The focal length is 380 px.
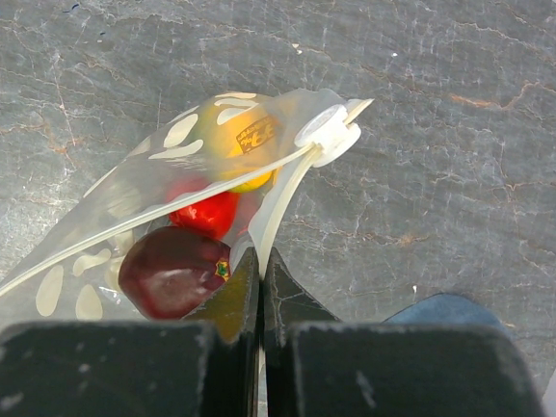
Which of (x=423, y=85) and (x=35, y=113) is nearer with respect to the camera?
(x=35, y=113)

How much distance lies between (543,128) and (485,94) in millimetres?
92

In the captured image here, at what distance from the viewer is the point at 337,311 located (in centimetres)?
40.5

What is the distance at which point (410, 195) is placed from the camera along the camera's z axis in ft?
1.375

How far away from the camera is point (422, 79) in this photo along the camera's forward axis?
0.416m

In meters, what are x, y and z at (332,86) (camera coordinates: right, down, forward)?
(0.057, -0.127, 0.391)

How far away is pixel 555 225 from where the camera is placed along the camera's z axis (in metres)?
0.470

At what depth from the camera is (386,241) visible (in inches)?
16.34

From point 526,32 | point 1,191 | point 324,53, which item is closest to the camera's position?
point 1,191

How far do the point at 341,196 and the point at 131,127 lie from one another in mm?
220

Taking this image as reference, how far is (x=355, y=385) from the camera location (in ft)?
0.103

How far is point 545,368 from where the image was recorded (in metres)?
0.477

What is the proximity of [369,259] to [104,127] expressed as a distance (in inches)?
11.73

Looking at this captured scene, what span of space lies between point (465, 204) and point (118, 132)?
382 millimetres

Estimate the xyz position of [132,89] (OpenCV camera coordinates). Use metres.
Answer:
(-0.135, -0.111, 0.344)

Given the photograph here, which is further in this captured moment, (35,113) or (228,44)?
(228,44)

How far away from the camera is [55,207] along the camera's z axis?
33.3 centimetres
